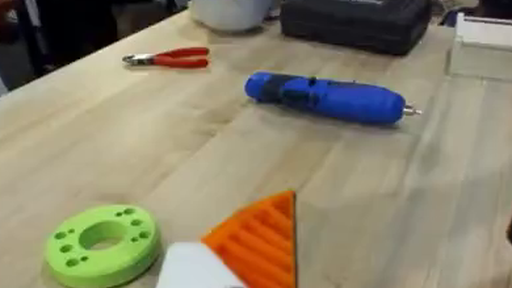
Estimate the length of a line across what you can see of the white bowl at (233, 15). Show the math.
True size ≈ 13.9 cm
Opposite edges: (191, 3), (271, 3)
Apparent size = 271 - 191 = 80 px
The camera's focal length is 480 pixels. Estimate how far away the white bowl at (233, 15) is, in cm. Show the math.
Depth = focal length · true size / apparent size = 480 · 13.9 / 80 = 83.4 cm
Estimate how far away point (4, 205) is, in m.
0.457
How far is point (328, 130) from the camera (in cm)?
58.3
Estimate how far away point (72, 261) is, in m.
0.374
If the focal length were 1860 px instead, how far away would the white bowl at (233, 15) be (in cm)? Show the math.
Depth = focal length · true size / apparent size = 1860 · 13.9 / 80 = 323.2 cm
